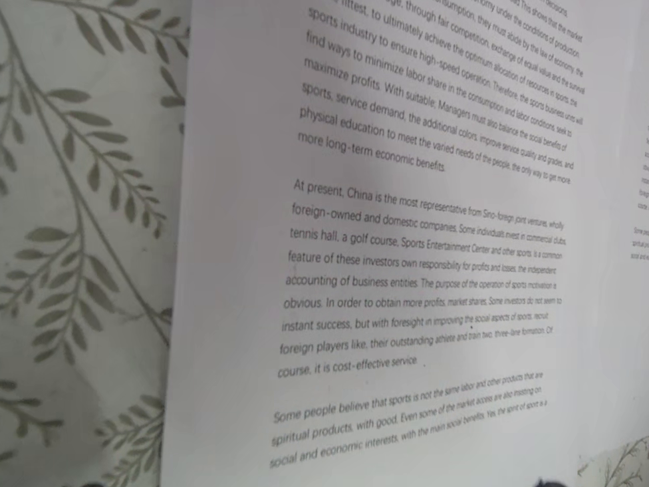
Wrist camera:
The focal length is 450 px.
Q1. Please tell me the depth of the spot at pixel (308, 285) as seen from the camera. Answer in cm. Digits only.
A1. 13.3

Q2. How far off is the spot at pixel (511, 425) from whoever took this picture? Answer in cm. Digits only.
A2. 19.3

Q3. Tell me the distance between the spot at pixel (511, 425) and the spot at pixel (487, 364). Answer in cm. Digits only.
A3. 3.5

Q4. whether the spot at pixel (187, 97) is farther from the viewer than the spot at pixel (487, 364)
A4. no

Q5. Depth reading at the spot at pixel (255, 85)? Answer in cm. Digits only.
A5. 12.0

